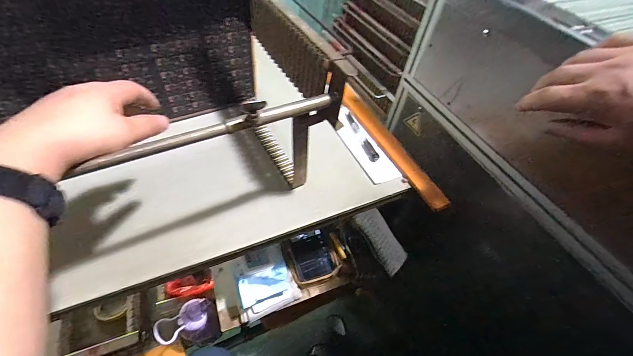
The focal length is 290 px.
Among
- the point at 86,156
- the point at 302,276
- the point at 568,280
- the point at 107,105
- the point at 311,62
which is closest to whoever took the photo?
the point at 86,156

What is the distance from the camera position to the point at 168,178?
1.552 feet

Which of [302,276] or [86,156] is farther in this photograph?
[302,276]

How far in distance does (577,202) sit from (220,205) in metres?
0.486

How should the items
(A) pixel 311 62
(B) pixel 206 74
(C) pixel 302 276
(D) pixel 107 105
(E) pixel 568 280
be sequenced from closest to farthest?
(D) pixel 107 105, (A) pixel 311 62, (E) pixel 568 280, (B) pixel 206 74, (C) pixel 302 276

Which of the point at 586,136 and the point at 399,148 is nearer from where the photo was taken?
the point at 586,136

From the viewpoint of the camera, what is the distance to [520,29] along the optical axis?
0.350 meters

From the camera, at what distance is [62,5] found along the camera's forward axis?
1.203 feet

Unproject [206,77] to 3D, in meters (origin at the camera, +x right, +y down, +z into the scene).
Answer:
(-0.200, -0.182, 0.525)

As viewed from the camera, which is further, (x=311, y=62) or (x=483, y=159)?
(x=483, y=159)

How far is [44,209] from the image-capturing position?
0.201 metres

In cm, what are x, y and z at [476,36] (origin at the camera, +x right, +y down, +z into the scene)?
(23.2, -20.5, 41.8)

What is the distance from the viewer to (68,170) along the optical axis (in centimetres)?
23.1

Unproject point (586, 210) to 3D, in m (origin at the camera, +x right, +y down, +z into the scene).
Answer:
(0.318, 0.038, 0.340)

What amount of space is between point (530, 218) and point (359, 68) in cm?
61.5

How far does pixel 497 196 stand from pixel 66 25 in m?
0.674

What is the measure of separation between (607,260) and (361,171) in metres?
0.336

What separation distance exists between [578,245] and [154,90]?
66.7cm

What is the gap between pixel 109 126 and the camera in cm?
25.8

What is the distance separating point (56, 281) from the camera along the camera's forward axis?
1.142ft

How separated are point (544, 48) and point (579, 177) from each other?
14.8 centimetres

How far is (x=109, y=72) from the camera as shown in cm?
44.4

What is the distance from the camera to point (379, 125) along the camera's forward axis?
0.590 m
